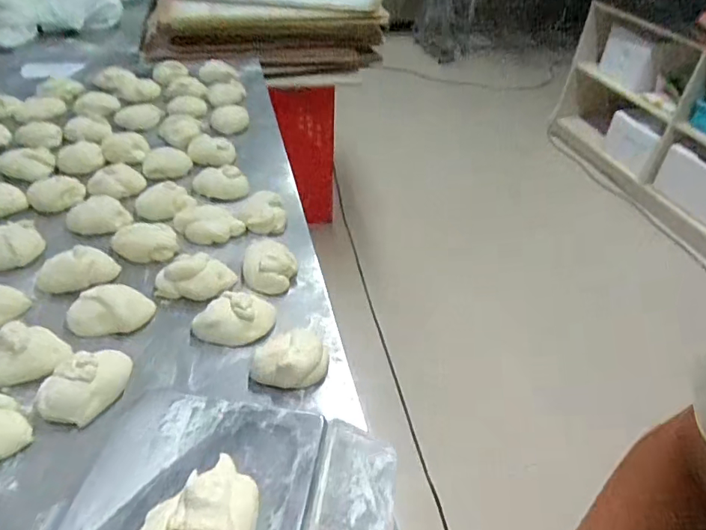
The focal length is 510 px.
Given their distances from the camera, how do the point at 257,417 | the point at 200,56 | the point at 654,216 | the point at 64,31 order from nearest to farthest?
the point at 257,417
the point at 200,56
the point at 64,31
the point at 654,216

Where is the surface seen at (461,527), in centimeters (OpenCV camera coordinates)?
(29.0, 70.3, 134.7)

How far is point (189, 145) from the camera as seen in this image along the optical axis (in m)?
1.291

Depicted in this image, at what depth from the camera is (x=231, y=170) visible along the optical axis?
1143mm

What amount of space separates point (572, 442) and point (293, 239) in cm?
98.4

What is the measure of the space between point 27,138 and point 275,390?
1.051 meters

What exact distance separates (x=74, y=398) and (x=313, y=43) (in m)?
1.935

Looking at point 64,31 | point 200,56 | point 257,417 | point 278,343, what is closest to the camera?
point 257,417

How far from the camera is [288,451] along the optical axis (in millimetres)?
534

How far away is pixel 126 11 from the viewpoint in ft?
6.636

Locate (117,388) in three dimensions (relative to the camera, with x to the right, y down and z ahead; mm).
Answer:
(-328, 171, 704)

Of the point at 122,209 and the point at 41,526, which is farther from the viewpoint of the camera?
the point at 122,209

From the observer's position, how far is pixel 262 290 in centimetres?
89.8

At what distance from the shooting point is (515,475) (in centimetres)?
133.1

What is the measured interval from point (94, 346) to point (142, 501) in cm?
36.0

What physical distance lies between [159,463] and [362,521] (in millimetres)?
222

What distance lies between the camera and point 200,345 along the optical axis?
2.628ft

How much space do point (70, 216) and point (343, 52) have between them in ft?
4.540

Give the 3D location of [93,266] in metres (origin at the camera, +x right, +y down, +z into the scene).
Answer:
(-0.465, 0.002, 0.910)

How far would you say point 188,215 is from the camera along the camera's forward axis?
3.298ft

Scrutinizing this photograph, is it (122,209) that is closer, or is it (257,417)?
(257,417)

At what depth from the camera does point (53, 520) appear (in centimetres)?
58.9

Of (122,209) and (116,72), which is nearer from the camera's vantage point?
(122,209)
